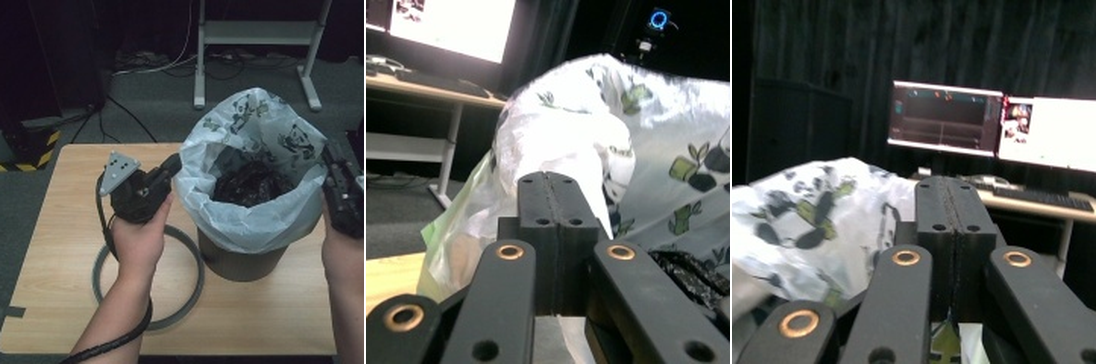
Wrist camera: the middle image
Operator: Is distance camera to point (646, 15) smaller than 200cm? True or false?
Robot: True
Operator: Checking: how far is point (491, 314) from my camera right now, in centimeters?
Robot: 5.3
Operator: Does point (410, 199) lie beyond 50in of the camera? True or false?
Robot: True
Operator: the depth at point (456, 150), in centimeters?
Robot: 220.0
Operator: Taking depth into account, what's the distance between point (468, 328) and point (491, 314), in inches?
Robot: 0.2
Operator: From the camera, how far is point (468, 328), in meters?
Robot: 0.050
